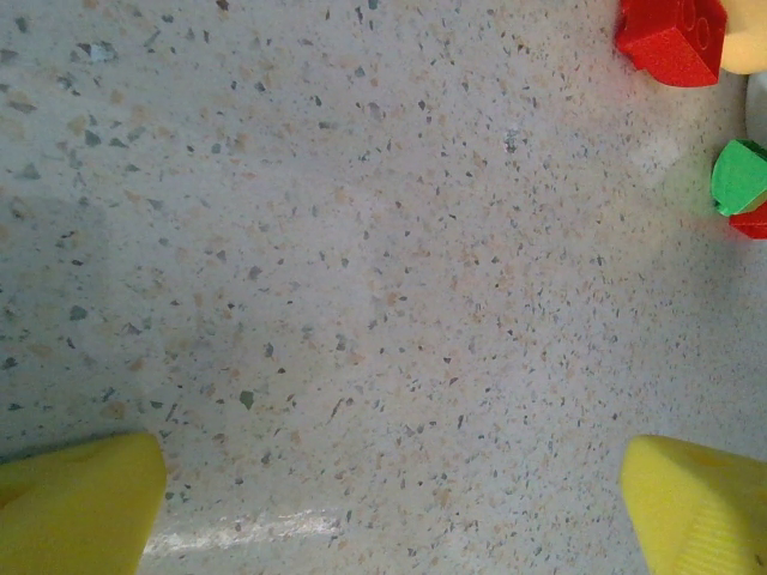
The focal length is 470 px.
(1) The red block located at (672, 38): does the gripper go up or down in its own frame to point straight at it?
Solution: up
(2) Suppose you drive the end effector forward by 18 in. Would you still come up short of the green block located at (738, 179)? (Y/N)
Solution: N
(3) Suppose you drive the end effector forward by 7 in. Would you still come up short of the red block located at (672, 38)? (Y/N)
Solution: N
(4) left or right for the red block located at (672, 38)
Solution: right
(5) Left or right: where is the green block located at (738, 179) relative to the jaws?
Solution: right
